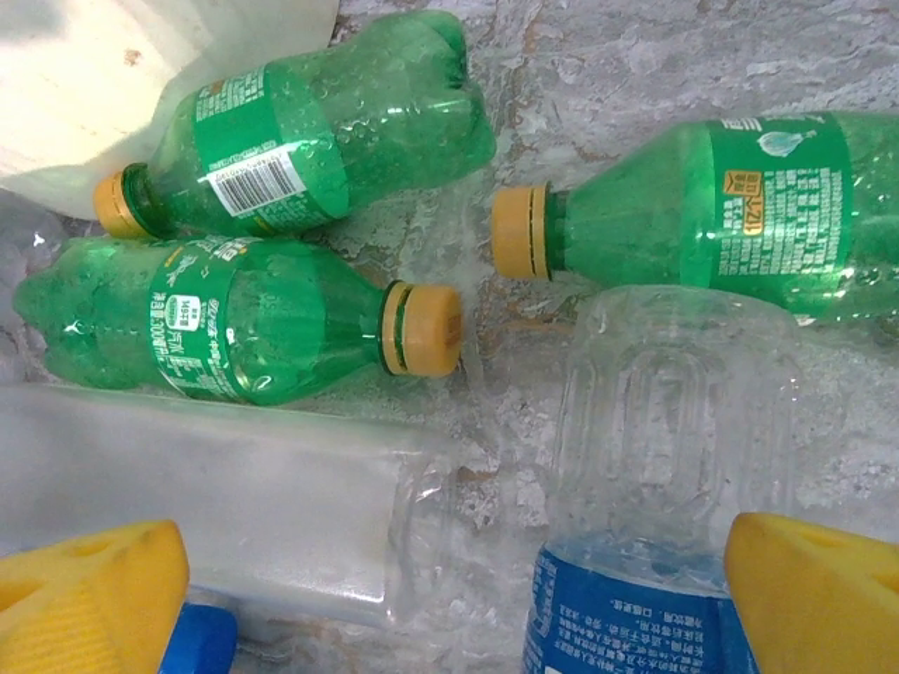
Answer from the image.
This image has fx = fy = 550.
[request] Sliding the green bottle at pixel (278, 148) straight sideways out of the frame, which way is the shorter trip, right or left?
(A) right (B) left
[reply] (B)
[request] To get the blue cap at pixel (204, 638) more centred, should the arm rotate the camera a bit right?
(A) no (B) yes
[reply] (A)
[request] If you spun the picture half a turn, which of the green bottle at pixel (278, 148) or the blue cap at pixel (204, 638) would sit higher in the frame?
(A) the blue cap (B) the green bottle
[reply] (A)
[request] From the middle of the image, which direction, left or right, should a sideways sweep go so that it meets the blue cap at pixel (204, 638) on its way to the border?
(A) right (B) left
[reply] (B)
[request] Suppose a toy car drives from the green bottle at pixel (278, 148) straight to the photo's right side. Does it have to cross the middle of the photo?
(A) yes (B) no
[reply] (A)
